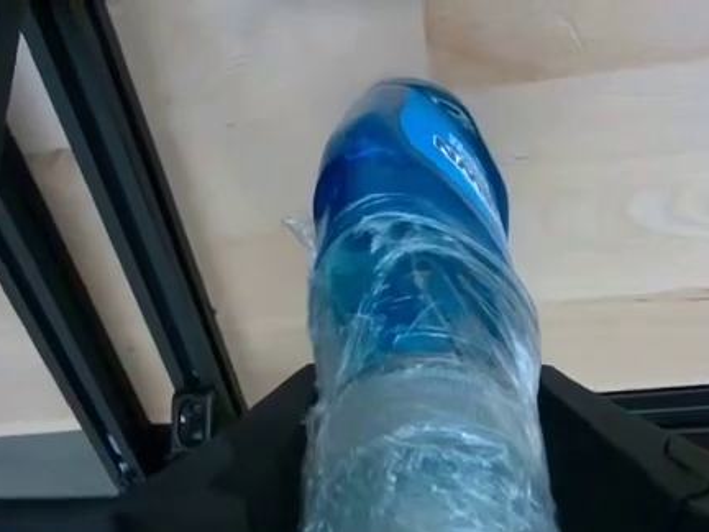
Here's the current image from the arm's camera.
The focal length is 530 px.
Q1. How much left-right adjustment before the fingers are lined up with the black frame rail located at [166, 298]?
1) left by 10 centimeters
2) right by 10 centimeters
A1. 1) left by 10 centimeters

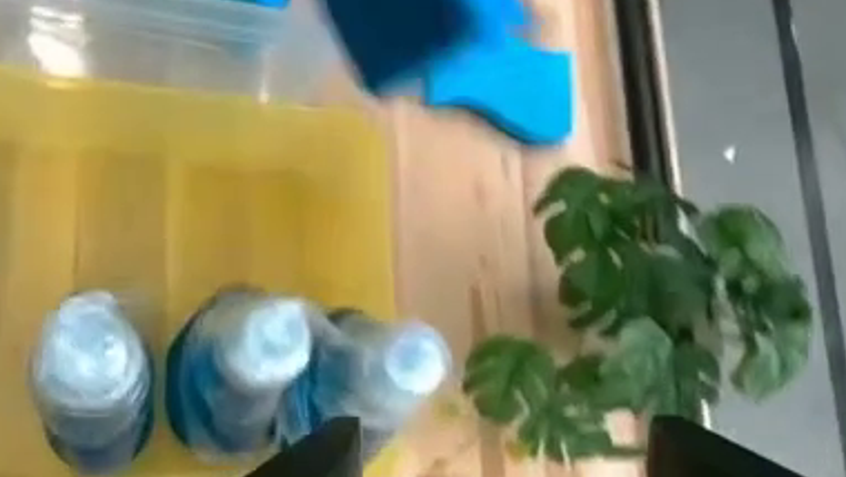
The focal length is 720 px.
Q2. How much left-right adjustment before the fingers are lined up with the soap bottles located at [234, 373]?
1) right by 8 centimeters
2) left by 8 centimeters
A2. 2) left by 8 centimeters

